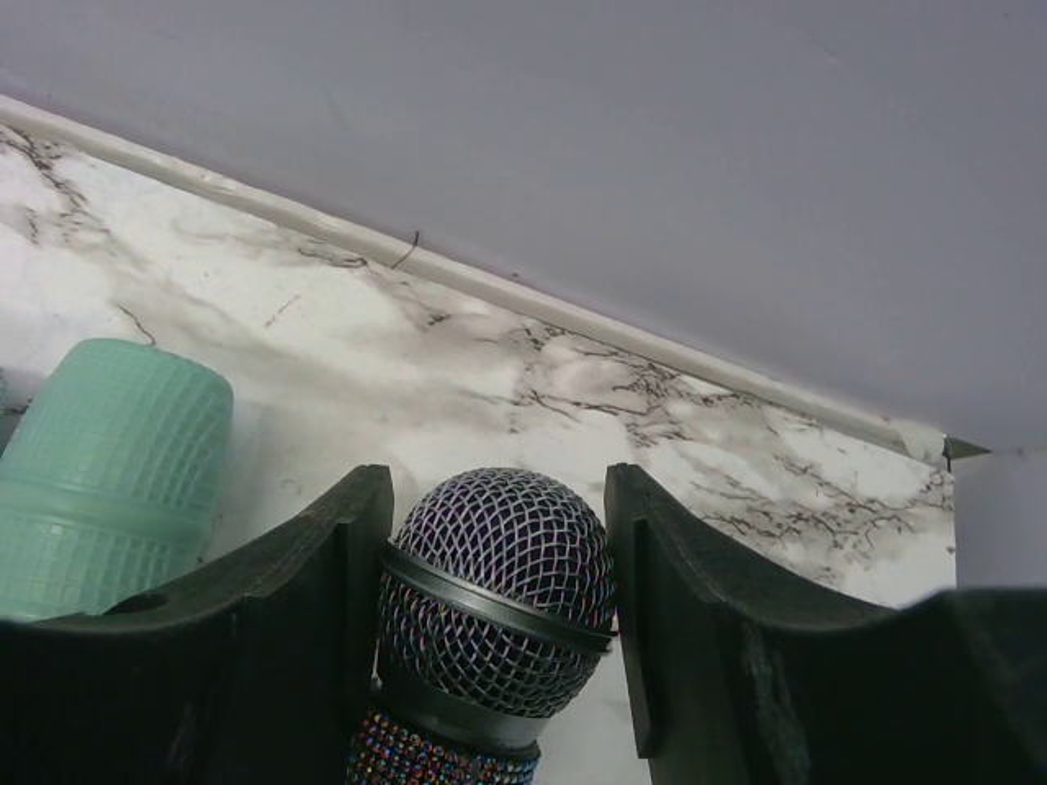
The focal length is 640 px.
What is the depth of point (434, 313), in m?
0.213
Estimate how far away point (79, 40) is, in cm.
16.9
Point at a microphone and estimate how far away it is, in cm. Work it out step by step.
Position in the image: (496, 605)
Opposite edges: (380, 617), (602, 654)
Apparent size = √((602 - 380)² + (654 - 617)²) = 225 px
Real size ≈ 4.1 cm
Depth = focal length × real size / apparent size = 640 × 4.1 / 225 = 11.7 cm
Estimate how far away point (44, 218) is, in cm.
17.9
